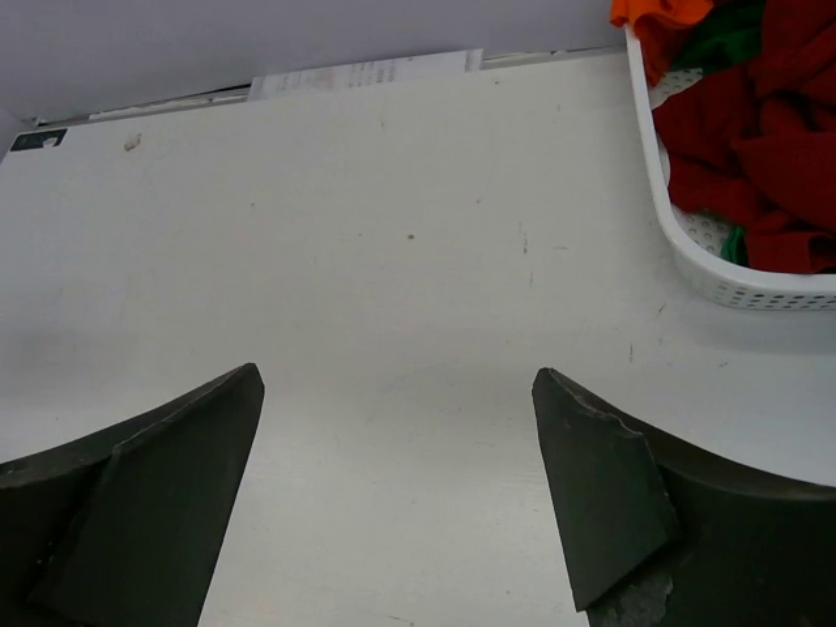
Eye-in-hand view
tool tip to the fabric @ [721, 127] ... 41.3 centimeters
